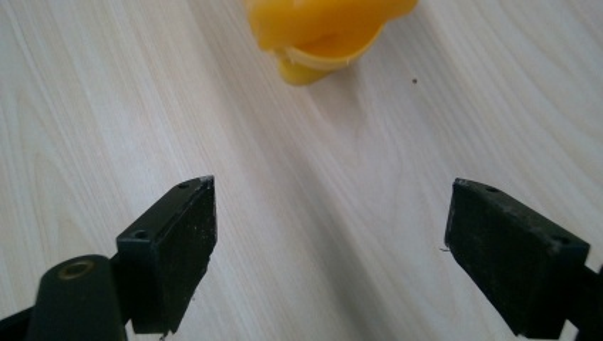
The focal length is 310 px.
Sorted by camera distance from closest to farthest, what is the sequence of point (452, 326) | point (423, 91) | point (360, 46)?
point (360, 46) < point (452, 326) < point (423, 91)

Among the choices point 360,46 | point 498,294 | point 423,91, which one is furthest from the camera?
point 423,91

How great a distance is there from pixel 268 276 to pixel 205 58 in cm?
13.7

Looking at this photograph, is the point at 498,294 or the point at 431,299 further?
the point at 431,299

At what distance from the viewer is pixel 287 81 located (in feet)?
0.608

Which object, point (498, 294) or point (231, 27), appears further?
point (231, 27)

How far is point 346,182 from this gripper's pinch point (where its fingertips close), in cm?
6.7

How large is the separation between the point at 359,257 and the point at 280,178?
0.062 m

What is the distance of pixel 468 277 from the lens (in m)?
0.168

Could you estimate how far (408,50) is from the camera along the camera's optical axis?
0.192m

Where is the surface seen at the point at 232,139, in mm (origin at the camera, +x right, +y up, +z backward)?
(-40, 18, -183)

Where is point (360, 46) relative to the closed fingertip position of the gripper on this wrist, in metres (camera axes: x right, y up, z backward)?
(0.016, 0.058, -0.016)

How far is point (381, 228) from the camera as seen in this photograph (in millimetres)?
173

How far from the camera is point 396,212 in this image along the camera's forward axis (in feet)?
0.572

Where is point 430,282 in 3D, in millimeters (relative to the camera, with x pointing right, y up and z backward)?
(70, -61, -168)

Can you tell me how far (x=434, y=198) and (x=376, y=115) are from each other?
58 mm

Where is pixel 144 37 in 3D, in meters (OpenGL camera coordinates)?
(-0.100, 0.085, -0.196)

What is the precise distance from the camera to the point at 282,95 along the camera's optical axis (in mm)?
187

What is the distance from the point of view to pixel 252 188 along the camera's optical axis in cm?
17.7

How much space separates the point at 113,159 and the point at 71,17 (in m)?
0.102

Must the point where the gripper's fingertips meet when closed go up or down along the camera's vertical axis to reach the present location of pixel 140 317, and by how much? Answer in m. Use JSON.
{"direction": "down", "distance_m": 0.026}

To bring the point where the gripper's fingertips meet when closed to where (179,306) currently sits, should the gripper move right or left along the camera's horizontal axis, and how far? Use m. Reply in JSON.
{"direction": "left", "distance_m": 0.038}

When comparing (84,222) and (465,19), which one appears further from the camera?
(465,19)

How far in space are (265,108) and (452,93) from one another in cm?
11.4

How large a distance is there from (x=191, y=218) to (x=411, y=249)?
5.20 inches

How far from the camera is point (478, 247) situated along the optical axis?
0.083 metres

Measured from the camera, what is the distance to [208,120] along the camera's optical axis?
0.607 ft
